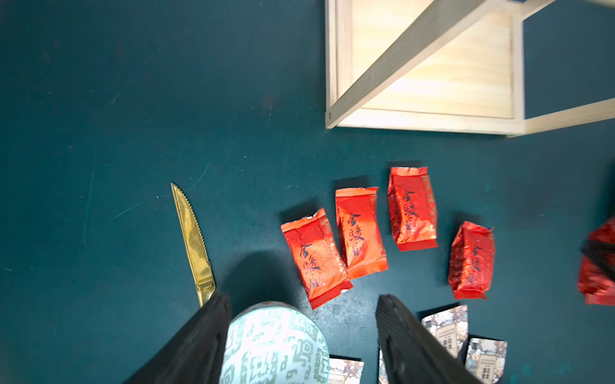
- Tell me how wide the packet at 364,255 is. Reply in plain English.
- Around 4.9 cm, I'd say.
- What width must the gripper clear to close on the bag at 413,211? Reply in plain English.
- I'd put it at 5.8 cm.
- How far does the packet at 364,255 extend at its longest? Reply in plain English.
- I'd guess 10.1 cm.
- How much is the distance from the bag at 413,211 to the gold serrated knife at 191,231? Reply in plain English.
- About 26.4 cm apart.
- Looking at this photo, what's the depth of the packet at 364,255? Reply in plain English.
- It's roughly 26.1 cm from the lens.
